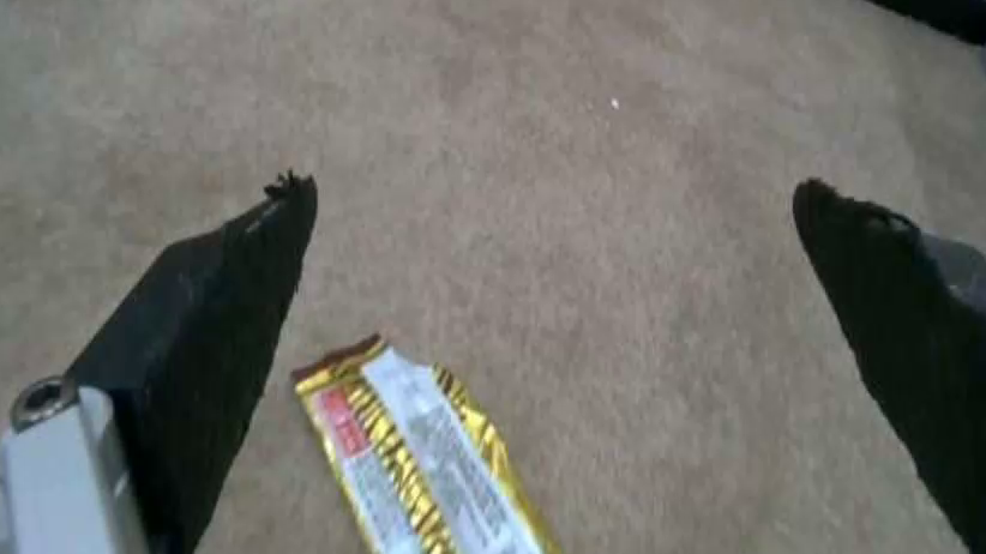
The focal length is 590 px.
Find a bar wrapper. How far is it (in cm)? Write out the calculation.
Pixel: (419, 461)
Edge pixels: (352, 510), (500, 438)
Apparent span = √((500 - 352)² + (510 - 438)²) = 165 px
True span ≈ 7.5 cm
Depth = focal length × true span / apparent span = 590 × 7.5 / 165 = 26.8 cm
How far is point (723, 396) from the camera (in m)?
0.348
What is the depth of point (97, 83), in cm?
41.4
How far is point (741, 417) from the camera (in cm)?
34.2
